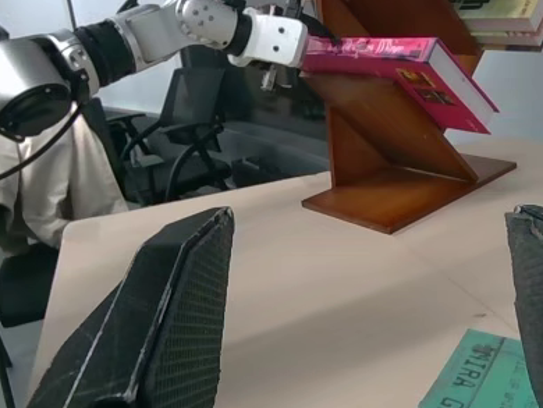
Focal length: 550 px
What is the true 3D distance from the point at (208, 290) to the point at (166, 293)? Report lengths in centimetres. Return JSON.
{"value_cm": 1.4}

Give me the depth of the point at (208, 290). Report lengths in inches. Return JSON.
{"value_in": 3.4}

